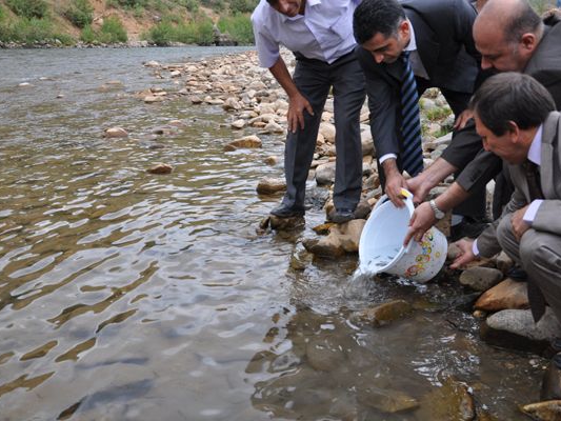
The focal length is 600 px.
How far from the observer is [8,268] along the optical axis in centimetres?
324

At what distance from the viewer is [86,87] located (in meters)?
11.8

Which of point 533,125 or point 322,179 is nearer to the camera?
point 533,125

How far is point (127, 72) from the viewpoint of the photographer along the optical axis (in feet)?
50.8

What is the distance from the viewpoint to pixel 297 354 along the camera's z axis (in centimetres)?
242

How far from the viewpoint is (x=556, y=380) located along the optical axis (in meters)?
1.99

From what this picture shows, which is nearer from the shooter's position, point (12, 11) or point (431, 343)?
point (431, 343)

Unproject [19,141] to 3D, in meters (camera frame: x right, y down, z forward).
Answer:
(-2.86, -0.76, 6.67)

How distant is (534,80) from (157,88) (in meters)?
9.99

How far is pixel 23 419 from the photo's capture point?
2022mm

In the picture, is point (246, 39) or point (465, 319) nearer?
point (465, 319)

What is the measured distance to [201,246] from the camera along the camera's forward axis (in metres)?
3.56

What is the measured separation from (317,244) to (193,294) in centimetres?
81

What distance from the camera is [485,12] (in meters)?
2.39

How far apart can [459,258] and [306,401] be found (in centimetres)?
105

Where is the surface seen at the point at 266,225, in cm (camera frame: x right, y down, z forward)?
(-9, 10, 393)

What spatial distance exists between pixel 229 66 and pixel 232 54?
29.6ft

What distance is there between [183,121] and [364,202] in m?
4.60

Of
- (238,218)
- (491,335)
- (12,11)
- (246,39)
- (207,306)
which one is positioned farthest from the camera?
(246,39)

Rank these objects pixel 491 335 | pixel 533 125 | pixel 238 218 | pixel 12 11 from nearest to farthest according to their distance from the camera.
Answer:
pixel 533 125, pixel 491 335, pixel 238 218, pixel 12 11

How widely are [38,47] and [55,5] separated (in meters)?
10.4

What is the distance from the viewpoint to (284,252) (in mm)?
3518

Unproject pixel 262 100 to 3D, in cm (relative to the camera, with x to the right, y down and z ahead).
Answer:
(-28, -173, 950)
